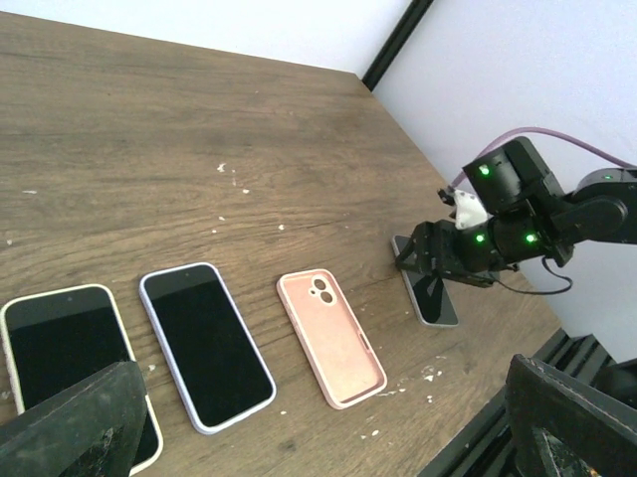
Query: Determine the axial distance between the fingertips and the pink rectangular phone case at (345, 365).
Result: Approximately 24.5 centimeters
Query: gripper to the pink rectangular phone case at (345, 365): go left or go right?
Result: Right
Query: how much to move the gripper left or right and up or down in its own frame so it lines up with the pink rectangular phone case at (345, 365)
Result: Right: 2.4 centimeters and down: 21.8 centimeters
